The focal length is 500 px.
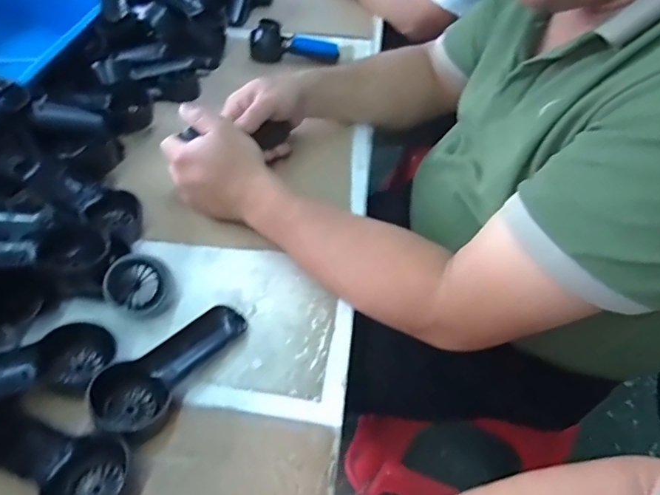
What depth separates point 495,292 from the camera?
0.417 m

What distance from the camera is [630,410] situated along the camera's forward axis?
4.187ft

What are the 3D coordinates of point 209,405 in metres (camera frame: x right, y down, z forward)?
(-0.101, 0.133, 0.413)

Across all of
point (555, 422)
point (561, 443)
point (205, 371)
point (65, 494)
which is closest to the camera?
point (65, 494)

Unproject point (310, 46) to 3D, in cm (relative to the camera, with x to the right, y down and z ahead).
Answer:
(-3.4, -33.6, 82.9)

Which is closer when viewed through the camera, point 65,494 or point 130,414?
point 65,494

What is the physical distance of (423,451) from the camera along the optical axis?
1168 mm

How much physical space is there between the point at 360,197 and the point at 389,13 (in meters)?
0.539

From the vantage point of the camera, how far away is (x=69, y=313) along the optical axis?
1.496ft

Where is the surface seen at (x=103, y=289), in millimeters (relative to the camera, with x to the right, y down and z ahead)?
(-205, 38, 441)

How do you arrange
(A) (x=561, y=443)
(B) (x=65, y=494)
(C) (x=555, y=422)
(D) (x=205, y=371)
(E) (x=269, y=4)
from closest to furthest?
(B) (x=65, y=494) < (D) (x=205, y=371) < (C) (x=555, y=422) < (A) (x=561, y=443) < (E) (x=269, y=4)

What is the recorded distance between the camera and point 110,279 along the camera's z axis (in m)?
0.442

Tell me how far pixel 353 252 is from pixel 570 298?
18.4 centimetres

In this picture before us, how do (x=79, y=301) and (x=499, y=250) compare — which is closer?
(x=499, y=250)

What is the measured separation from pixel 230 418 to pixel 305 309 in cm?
12.9

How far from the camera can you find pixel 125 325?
0.450 metres

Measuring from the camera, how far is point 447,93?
0.705 m

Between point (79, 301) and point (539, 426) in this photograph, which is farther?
point (539, 426)

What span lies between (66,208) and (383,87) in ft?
1.365

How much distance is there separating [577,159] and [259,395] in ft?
1.044

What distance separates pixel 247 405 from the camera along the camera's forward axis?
418 mm

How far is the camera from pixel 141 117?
0.668 m
